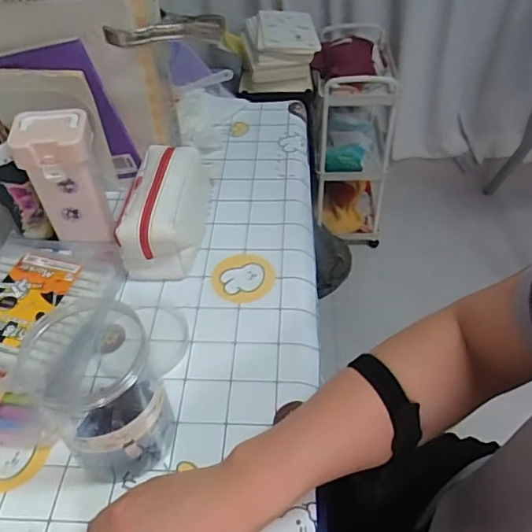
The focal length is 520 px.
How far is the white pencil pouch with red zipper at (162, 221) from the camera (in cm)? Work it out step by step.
Endpoints: (184, 146), (145, 280)
Physical span ≈ 18.3 cm
Apparent span = √((184 - 145)² + (280 - 146)²) = 140 px
Distance = focal length × physical span / apparent span = 520 × 18.3 / 140 = 68.0 cm
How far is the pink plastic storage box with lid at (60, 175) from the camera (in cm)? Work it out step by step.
Endpoints: (43, 111), (75, 241)
Physical span ≈ 16.1 cm
Apparent span = √((75 - 43)² + (241 - 111)²) = 134 px
Distance = focal length × physical span / apparent span = 520 × 16.1 / 134 = 62.5 cm
